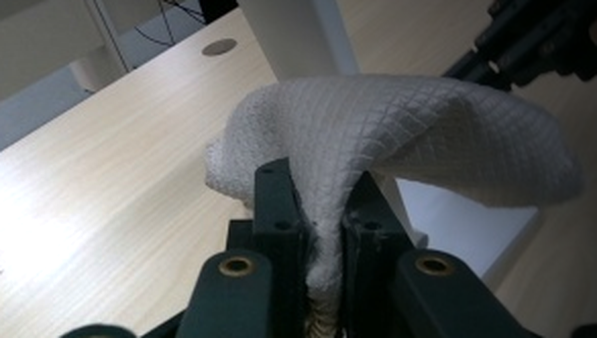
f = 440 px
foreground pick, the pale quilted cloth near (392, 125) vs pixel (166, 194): The pale quilted cloth near (392, 125)
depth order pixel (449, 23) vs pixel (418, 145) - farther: Pixel (449, 23)
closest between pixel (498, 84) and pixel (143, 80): Pixel (498, 84)
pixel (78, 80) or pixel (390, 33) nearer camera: Pixel (390, 33)
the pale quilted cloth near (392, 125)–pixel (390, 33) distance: 46.0 centimeters
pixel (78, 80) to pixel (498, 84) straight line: 233.8 centimeters
